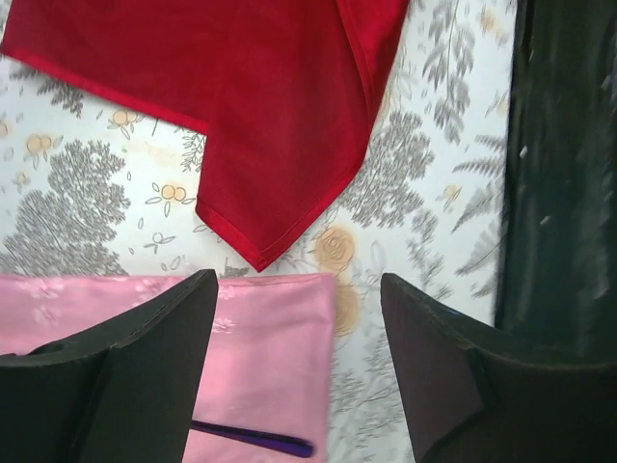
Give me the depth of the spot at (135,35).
Approx. 25.4 centimetres.
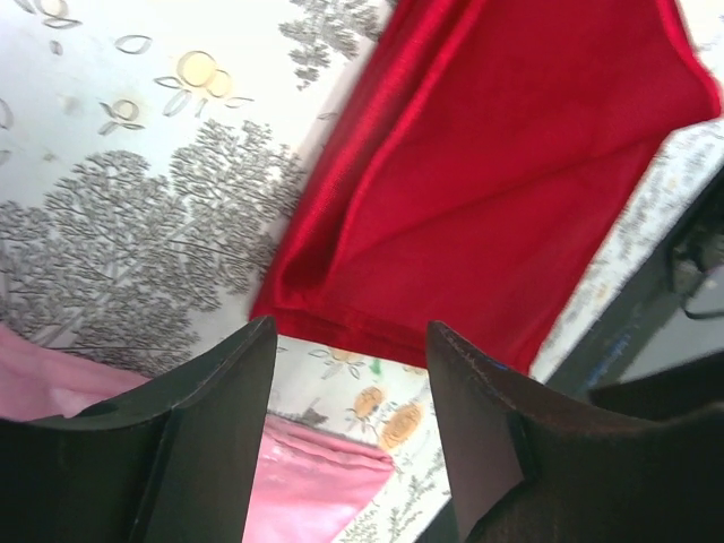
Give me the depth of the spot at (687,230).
Approx. 38.1 centimetres.
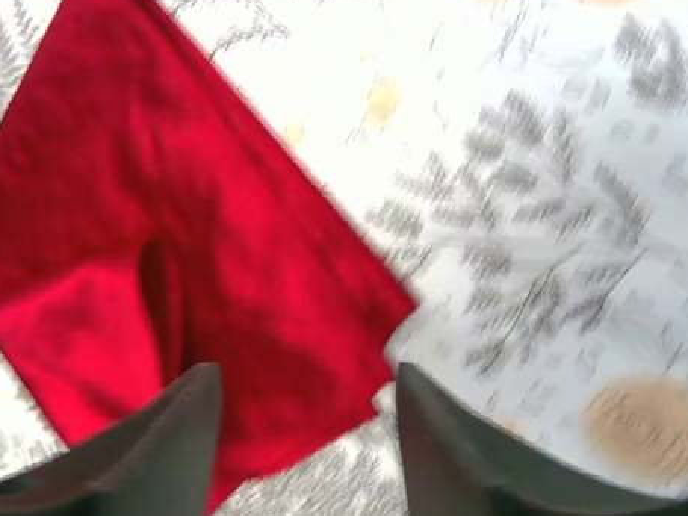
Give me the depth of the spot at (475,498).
Approx. 7.1 centimetres.
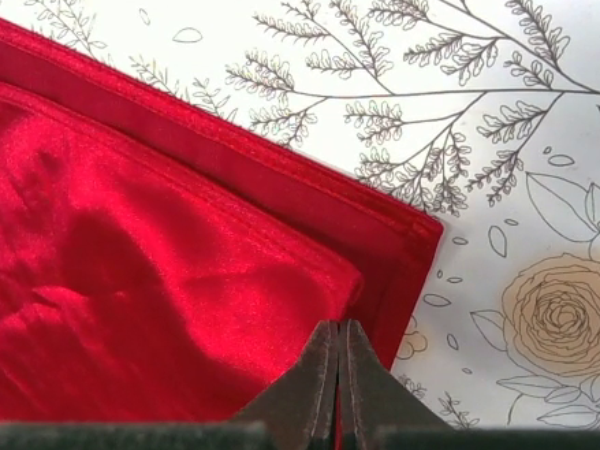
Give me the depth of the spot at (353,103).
Approx. 16.5 centimetres.
